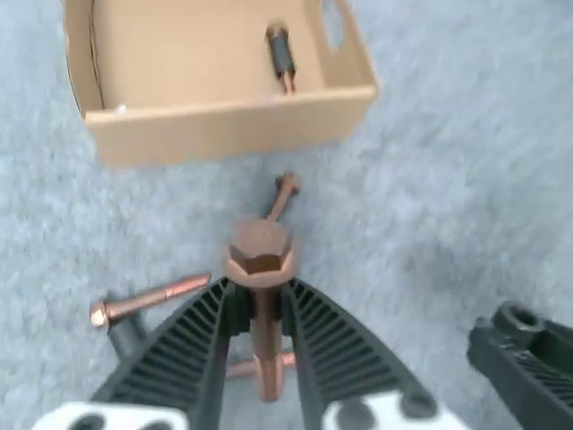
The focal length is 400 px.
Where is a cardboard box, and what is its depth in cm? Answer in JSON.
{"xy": [234, 134], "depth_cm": 28.1}
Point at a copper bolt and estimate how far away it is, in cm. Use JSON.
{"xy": [260, 255], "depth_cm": 10.6}
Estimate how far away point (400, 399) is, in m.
0.075
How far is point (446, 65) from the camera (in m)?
0.389
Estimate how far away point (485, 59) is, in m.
0.402
